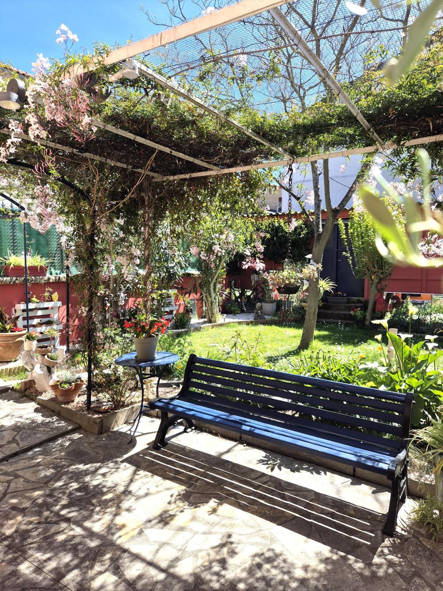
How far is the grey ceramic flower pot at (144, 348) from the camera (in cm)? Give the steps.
Edges: (133, 339), (159, 339)
True size: about 27.4 cm
Size in pixels = 159 - 133 = 26 px
Focal length: about 420 px
Depth = focal length * true size / size in pixels = 420 * 27.4 / 26 = 442.6 cm
